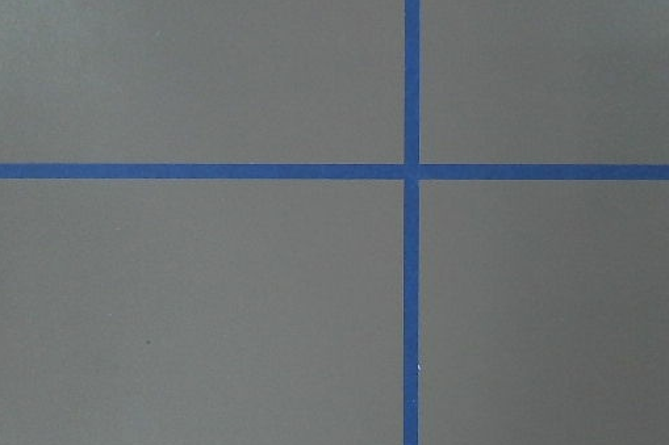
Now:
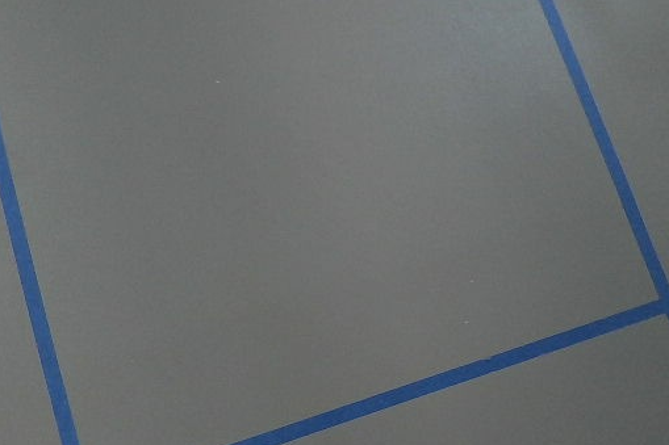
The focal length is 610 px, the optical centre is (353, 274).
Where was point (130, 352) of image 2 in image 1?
[484, 51]
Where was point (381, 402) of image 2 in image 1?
out of view
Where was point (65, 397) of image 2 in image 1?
[414, 73]
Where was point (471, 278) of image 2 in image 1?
out of view
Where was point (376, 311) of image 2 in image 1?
out of view
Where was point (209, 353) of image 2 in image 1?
[557, 76]
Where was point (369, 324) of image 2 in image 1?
out of view
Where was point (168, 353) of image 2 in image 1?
[519, 63]
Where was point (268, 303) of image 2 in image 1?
[627, 46]
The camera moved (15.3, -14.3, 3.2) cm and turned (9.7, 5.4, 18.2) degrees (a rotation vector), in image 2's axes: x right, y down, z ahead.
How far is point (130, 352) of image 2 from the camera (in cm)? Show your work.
In image 1: (484, 51)
Lens distortion: small
Corrected for the turn = (484, 51) rotated by (-9.7, -5.4, -18.2) degrees = (365, 144)
Shift in x = 365 - 130 = 235 px
Pixels from centre = 365 - 353 = 12 px
Depth = (focal length · move right - pixels from centre · move ahead) / shift = (610 · 15.3 - 12 · 3.2) / 235 = (9333 - 38.4) / 235 = 9294.6 / 235 = 39.6 cm
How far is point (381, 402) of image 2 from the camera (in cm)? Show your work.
In image 1: out of view, so can't triangulate
Depth by eye ≈ 40.0 cm
